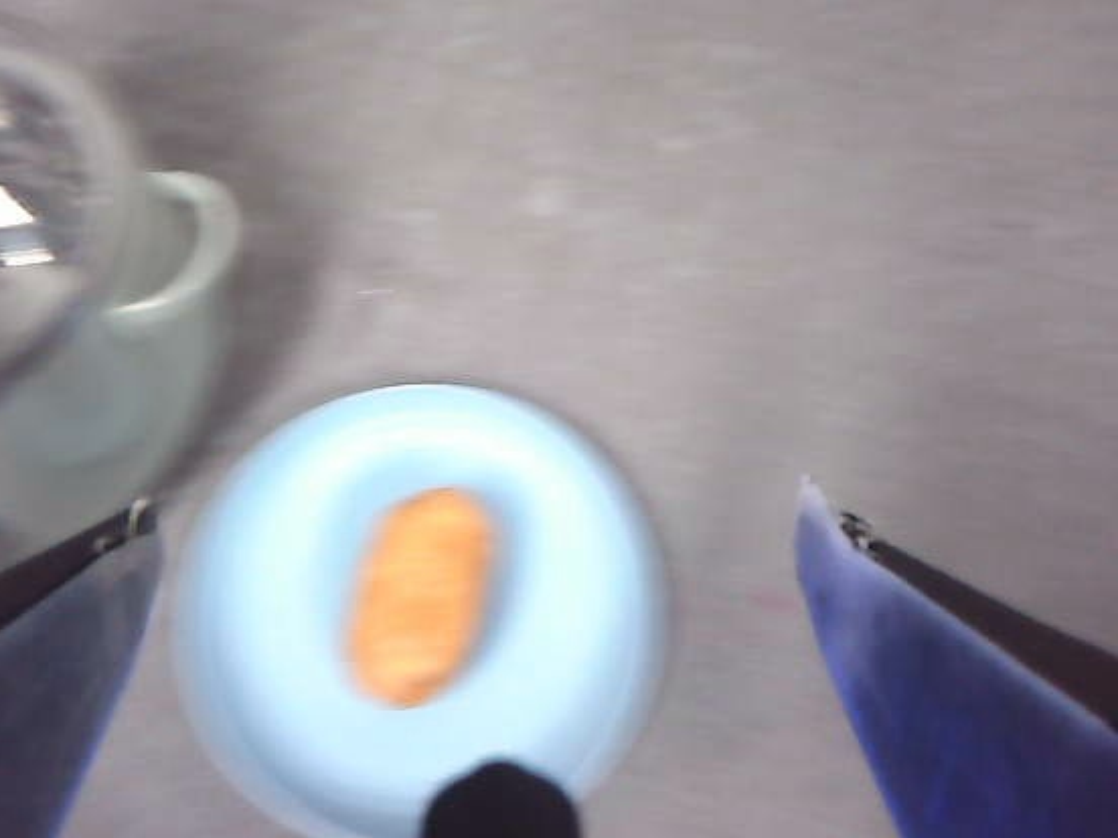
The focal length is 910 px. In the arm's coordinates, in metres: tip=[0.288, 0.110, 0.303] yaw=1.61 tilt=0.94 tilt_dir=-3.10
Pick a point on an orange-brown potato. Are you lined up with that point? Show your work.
Orange-brown potato: at (422, 581)
Where the gripper would land if lowered vertically: (482, 790)
Offset right in the image ≈ -0.024 m
Offset up in the image ≈ 0.067 m
Image right, in the arm's axes = (cos(yaw), sin(yaw)) = (cos(1.61), sin(1.61)) = (-0.039, 0.999)
Image up, in the arm's axes = (-sin(yaw), cos(yaw)) = (-0.999, -0.039)
Move = offset right × image right + offset up × image up = -0.024 × (-0.039, 0.999) + 0.067 × (-0.999, -0.039) = (-0.066, -0.027) m
New position = tip + move = (0.288, 0.110) + (-0.066, -0.027) = (0.222, 0.083) m
Length of the move = √((-0.066)² + (-0.027)²) = 0.071 m
Lined up (within 0.02 m)? 0.071 ≥ 0.02, so no
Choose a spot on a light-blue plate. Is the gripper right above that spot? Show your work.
Light-blue plate: at (553, 693)
Where the gripper would land if lowered vertically: (482, 790)
Offset right in the image ≈ 0.031 m
Offset up in the image ≈ 0.038 m
Image right, in the arm's axes = (cos(yaw), sin(yaw)) = (cos(1.61), sin(1.61)) = (-0.039, 0.999)
Image up, in the arm's axes = (-sin(yaw), cos(yaw)) = (-0.999, -0.039)
Move = offset right × image right + offset up × image up = 0.031 × (-0.039, 0.999) + 0.038 × (-0.999, -0.039) = (-0.039, 0.029) m
New position = tip + move = (0.288, 0.110) + (-0.039, 0.029) = (0.249, 0.139) m
Length of the move = √((-0.039)² + 0.029²) = 0.049 m
Lined up (within 0.02 m)? 0.049 ≥ 0.02, so no
